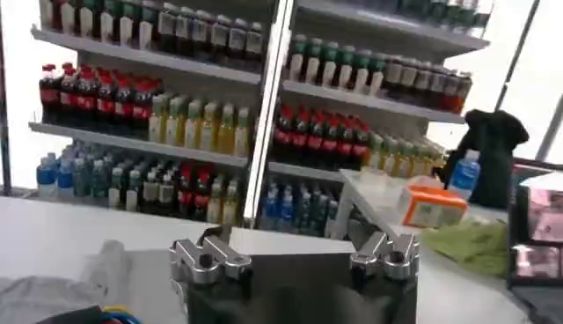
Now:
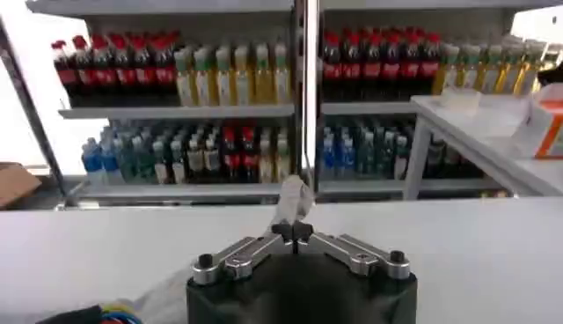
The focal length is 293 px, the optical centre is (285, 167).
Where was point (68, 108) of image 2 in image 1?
[38, 122]
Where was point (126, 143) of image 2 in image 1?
[87, 164]
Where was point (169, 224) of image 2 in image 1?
[124, 224]
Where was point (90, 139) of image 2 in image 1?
[50, 154]
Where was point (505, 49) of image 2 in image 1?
[415, 146]
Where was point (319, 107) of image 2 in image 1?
[267, 164]
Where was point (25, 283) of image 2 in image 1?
[8, 243]
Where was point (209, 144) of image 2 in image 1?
[166, 179]
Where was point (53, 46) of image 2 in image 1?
[43, 68]
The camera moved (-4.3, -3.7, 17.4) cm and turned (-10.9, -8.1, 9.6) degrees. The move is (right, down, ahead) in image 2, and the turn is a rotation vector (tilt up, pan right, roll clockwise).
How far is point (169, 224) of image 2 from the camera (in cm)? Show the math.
In image 1: (124, 224)
Lens distortion: small
Without the rotation = (124, 224) rotated by (10.9, 8.1, -9.6) degrees = (184, 186)
Parallax in y = 186 - 224 = -38 px
Pixels from centre = 186 - 167 = 19 px
Depth = (focal length · move down - pixels from centre · move ahead) / parallax = (293 · (-3.7) - 19 · 17.4) / (-38) = (-1084.1 - 330.6) / (-38) = -1414.7 / (-38) = 37.2 cm
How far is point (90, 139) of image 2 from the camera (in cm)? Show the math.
In image 1: (50, 154)
Lens distortion: small
Without the rotation = (50, 154) rotated by (10.9, 8.1, -9.6) degrees = (105, 135)
Parallax in x = 105 - 90 = 15 px
Pixels from centre = 105 - 285 = -180 px
Depth = (focal length · move right - pixels from centre · move ahead) / parallax = (293 · (-4.3) - (-180) · 17.4) / 15 = (-1259.9 - (-3132)) / 15 = 1872.1 / 15 = 124.8 cm
